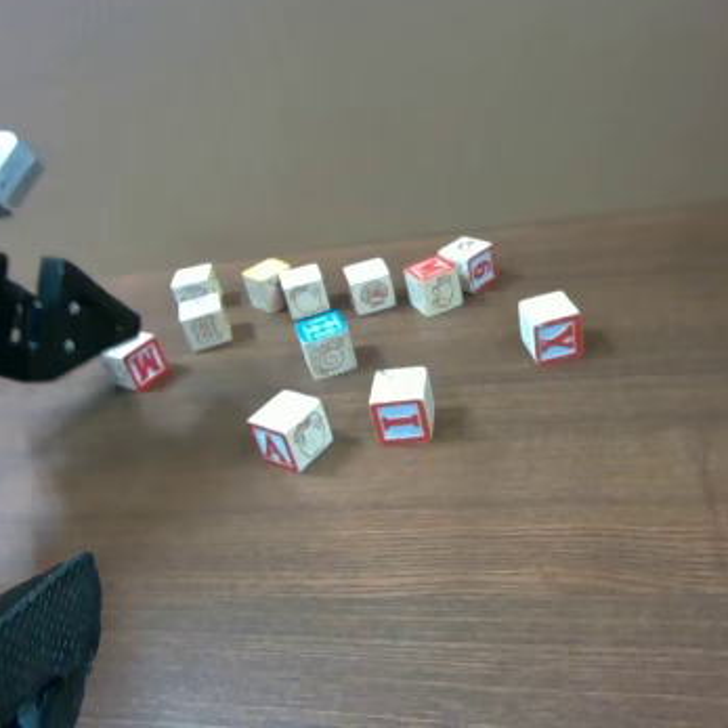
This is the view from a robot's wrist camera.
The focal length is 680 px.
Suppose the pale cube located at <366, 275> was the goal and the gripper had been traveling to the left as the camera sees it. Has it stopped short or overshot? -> stopped short
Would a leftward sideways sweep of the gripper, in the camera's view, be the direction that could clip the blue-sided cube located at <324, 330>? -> yes
